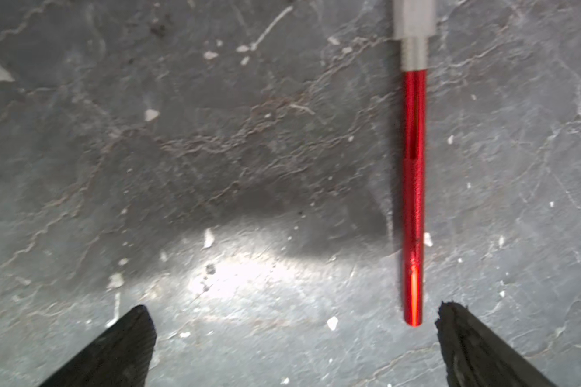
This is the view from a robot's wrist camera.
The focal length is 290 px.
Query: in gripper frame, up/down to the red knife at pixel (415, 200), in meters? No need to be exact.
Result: 0.03 up
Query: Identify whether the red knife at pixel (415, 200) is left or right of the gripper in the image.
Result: right
